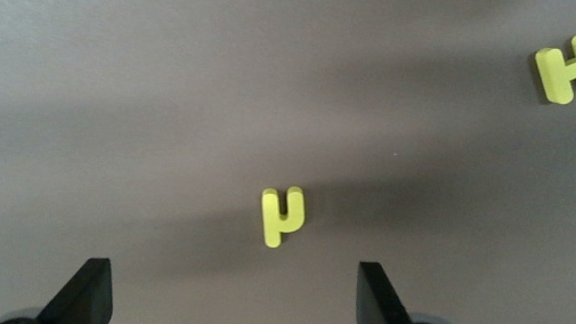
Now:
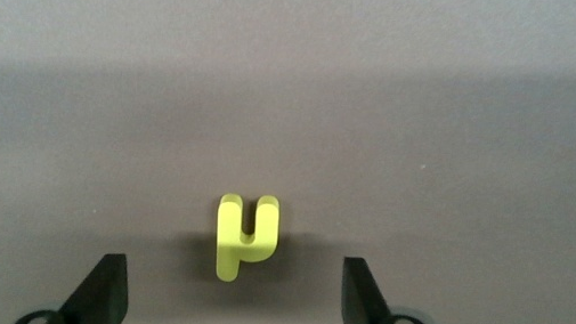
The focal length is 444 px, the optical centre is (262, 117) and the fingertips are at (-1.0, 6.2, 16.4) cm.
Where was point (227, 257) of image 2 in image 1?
[271, 230]
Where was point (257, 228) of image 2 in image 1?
[289, 209]
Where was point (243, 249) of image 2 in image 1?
[281, 224]
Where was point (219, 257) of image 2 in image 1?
[265, 231]
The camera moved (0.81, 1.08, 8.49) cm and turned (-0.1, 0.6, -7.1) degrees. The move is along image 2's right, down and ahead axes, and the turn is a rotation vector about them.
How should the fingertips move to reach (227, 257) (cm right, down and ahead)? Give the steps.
Same point in image 1: (271, 230)
Lens distortion: small
Corrected for the turn = (271, 230) rotated by (0.1, -0.6, 7.1) degrees = (252, 229)
Shift in y = 229 - 257 = -28 px
Pixels from centre = 229 - 117 = 112 px
Depth = (focal length * move down - pixels from centre * move ahead) / shift = (444 * 1.08 - 112 * 8.49) / (-28) = (479.52 - 950.88) / (-28) = -471.36 / (-28) = 16.8 cm
Right of the camera = (x - centre x) * depth / focal length = (227 - 262) * 16.8 / 444 = -1.3 cm
Down from the camera = (y - centre y) * depth / focal length = (257 - 117) * 16.8 / 444 = 5.3 cm
Offset = (right, down, depth) - fingertips = (-1.3, 5.3, 16.8) - (-1.0, 6.2, 16.4) = (-0.3, -0.9, 0.4) cm
Between the fingers? yes
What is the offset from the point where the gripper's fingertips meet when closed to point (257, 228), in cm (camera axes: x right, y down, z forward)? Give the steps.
Same point in image 1: (289, 209)
Lens distortion: small
Corrected for the turn = (289, 209) rotated by (0.1, -0.6, 7.1) degrees = (273, 210)
Shift in y = 210 - 228 = -18 px
Pixels from centre = 210 - 117 = 93 px
Depth = (focal length * move down - pixels from centre * move ahead) / shift = (444 * 1.08 - 93 * 8.49) / (-18) = (479.52 - 789.57) / (-18) = -310.05 / (-18) = 17.2 cm
Right of the camera = (x - centre x) * depth / focal length = (257 - 262) * 17.2 / 444 = -0.2 cm
Down from the camera = (y - centre y) * depth / focal length = (228 - 117) * 17.2 / 444 = 4.3 cm
Offset = (right, down, depth) - fingertips = (-0.2, 4.3, 17.2) - (-1.0, 6.2, 16.4) = (0.8, -1.9, 0.8) cm
Between the fingers? no
